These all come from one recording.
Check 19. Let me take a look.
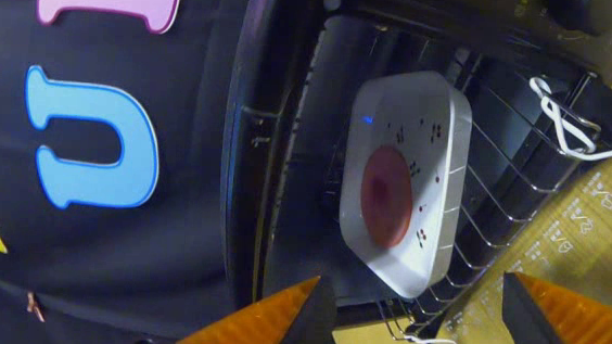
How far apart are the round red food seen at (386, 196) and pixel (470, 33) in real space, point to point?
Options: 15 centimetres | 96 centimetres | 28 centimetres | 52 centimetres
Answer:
15 centimetres
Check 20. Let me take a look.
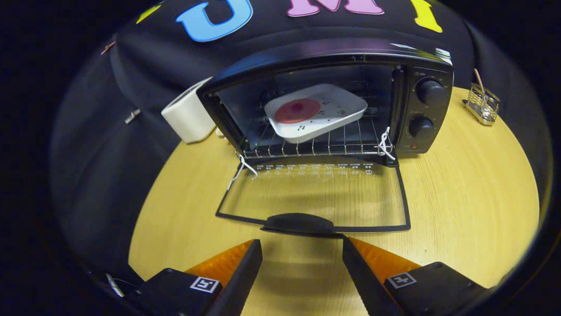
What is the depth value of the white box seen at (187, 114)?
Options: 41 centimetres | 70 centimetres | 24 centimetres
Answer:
41 centimetres
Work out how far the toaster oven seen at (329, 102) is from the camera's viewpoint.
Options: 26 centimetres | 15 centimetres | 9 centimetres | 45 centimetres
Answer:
26 centimetres
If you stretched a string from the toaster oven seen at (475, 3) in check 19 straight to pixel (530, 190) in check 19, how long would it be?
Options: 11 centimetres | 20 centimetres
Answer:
11 centimetres
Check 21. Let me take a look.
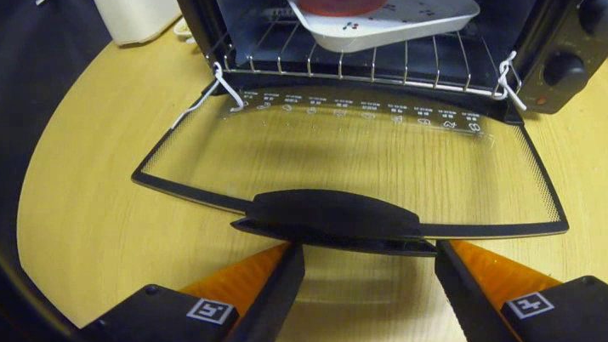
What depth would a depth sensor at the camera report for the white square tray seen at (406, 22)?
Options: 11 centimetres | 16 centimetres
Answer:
16 centimetres
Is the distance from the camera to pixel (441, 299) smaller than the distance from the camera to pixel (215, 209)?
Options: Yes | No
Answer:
Yes
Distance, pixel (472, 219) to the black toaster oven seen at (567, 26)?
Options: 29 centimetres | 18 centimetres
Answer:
18 centimetres
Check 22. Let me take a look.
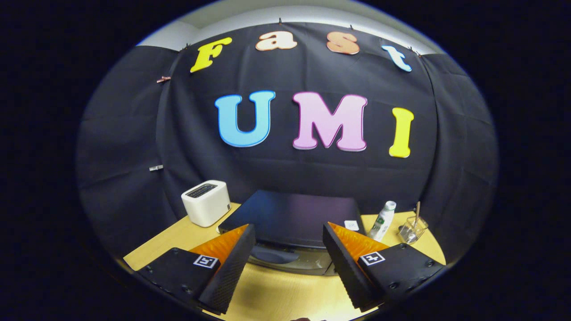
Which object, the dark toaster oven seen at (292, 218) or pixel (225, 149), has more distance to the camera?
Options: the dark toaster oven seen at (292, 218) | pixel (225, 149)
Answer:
pixel (225, 149)
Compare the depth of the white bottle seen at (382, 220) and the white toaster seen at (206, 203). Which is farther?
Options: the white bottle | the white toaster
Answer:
the white toaster
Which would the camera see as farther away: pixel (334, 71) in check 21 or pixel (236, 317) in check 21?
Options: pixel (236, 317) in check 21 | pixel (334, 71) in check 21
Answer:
pixel (334, 71) in check 21
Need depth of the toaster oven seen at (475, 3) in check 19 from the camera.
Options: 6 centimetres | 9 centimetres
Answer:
9 centimetres
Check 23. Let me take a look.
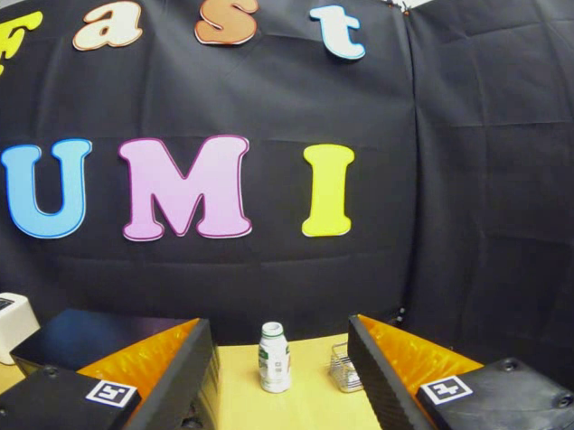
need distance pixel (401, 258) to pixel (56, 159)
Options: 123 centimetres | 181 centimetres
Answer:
123 centimetres
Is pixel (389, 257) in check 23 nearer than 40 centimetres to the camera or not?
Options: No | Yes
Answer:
No
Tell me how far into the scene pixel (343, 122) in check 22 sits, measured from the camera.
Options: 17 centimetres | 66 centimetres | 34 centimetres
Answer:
66 centimetres
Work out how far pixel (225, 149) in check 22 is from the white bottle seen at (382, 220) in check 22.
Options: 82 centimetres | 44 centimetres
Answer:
82 centimetres
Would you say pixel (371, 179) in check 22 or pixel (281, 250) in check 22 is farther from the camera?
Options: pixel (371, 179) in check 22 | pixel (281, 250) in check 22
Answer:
pixel (371, 179) in check 22
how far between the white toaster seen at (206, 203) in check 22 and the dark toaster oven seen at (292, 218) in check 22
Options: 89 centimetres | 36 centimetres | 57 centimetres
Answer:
36 centimetres
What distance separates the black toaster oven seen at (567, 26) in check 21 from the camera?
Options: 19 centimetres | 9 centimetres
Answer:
9 centimetres
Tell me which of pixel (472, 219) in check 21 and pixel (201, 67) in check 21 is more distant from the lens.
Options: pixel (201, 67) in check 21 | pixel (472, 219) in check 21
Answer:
pixel (201, 67) in check 21
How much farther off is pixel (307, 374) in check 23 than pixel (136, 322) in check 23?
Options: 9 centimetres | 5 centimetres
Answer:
9 centimetres
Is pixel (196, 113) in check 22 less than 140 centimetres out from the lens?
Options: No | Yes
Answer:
Yes
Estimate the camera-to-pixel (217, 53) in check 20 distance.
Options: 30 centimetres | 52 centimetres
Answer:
52 centimetres
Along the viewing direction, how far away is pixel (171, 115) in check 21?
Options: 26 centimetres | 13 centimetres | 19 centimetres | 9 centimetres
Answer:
26 centimetres
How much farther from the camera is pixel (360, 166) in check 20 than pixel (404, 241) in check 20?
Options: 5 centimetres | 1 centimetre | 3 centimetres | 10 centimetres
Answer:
10 centimetres
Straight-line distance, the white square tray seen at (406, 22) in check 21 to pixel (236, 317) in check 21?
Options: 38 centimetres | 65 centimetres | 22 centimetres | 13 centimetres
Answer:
22 centimetres
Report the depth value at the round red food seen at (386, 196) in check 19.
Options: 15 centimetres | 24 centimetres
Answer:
24 centimetres
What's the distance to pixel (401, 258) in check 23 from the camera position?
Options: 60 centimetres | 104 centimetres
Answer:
104 centimetres
